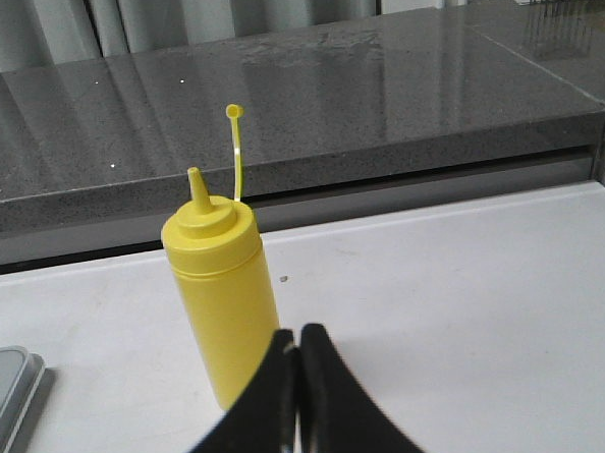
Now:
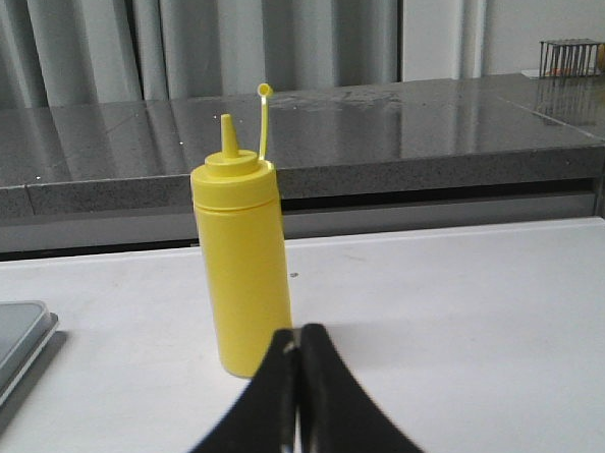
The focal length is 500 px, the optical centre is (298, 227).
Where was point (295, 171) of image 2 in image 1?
[276, 164]
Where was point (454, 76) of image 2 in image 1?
[438, 4]
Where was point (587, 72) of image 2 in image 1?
out of view
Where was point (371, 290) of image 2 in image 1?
[365, 295]
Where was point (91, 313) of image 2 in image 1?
[77, 342]
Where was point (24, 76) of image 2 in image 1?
out of view
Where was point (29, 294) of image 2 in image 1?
[10, 321]
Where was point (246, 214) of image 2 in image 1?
[228, 277]
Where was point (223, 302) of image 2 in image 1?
[213, 356]
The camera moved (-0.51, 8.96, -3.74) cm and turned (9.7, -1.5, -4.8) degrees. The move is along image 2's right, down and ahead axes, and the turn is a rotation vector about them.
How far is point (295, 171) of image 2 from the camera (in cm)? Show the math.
In image 1: (276, 164)
Lens distortion: small
With the camera's turn undone = (276, 164) rotated by (-9.7, 1.5, 4.8) degrees = (291, 248)
Parallax in y = 248 − 171 = 77 px
Pixels from centre = 248 − 227 = 21 px
Depth = (focal length × move down − pixels from centre × move ahead) ÷ parallax = (500 × 8.96 − 21 × (-3.74)) ÷ 77 = (4480 − (-78.54)) ÷ 77 = 4558.54 ÷ 77 = 59.2 cm
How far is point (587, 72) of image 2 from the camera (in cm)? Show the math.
In image 1: out of view, so can't triangulate
Estimated depth ≈ 102.0 cm
